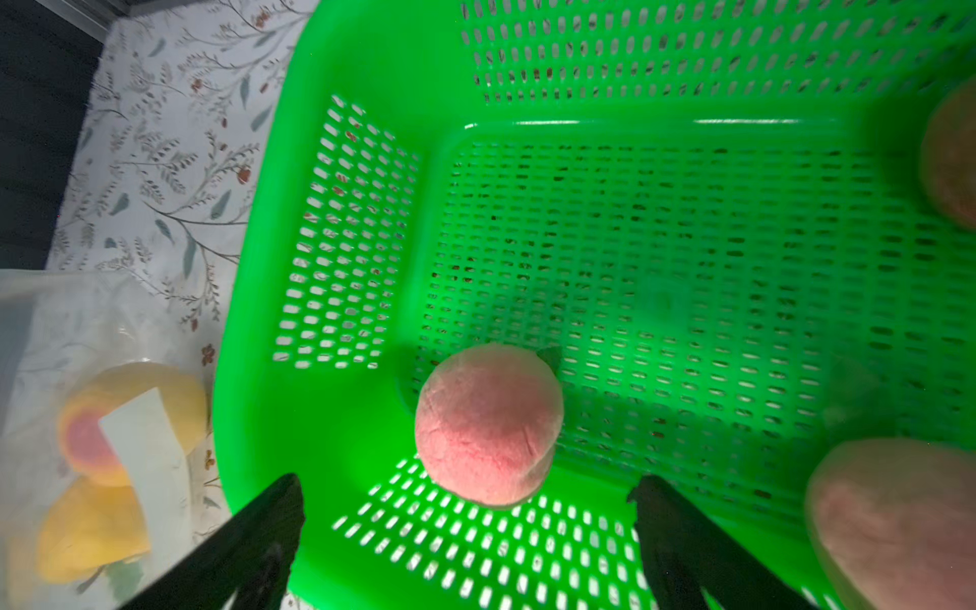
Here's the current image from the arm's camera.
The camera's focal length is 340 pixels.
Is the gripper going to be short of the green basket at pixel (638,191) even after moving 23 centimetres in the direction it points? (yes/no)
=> No.
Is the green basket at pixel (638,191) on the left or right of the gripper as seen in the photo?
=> Looks like right.
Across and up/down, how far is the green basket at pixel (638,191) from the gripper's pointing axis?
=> You'd move 9.2 centimetres to the right and 5.3 centimetres up.
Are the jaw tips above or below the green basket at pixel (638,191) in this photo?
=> In the photo, the jaw tips are below the green basket at pixel (638,191).
